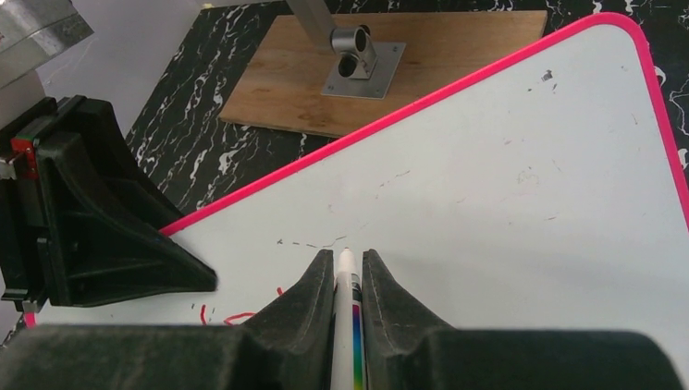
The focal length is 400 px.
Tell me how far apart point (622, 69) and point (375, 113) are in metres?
0.334

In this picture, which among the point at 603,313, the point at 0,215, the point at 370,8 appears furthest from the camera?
the point at 370,8

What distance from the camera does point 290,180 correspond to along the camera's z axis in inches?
9.56

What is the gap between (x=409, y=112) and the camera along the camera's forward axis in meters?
0.231

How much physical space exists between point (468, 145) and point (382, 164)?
5.1 centimetres

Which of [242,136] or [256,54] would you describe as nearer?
[242,136]

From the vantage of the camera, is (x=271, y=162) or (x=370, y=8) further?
(x=370, y=8)

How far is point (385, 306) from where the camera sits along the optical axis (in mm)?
91

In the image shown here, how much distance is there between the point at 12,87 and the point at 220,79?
550 mm

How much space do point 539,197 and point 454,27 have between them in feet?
1.289

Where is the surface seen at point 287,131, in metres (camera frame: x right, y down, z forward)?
(-0.083, -0.091, 0.586)

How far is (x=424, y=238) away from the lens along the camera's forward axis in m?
0.243

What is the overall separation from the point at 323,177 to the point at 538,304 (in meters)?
0.156

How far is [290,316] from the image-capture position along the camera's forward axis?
84mm

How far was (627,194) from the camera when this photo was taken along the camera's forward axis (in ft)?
0.762

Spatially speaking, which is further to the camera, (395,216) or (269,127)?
(269,127)

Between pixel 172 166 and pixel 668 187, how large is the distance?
0.628 m

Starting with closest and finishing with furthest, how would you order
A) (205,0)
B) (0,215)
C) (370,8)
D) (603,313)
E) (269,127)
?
(0,215)
(603,313)
(269,127)
(370,8)
(205,0)

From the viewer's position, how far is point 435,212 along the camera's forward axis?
24.0 cm

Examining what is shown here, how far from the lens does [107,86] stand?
2.415 ft

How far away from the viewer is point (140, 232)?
0.727 feet

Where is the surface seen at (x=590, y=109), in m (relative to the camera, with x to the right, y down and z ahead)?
(0.138, -0.048, 0.222)

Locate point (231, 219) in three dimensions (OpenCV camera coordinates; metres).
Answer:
(-0.070, 0.015, 0.249)
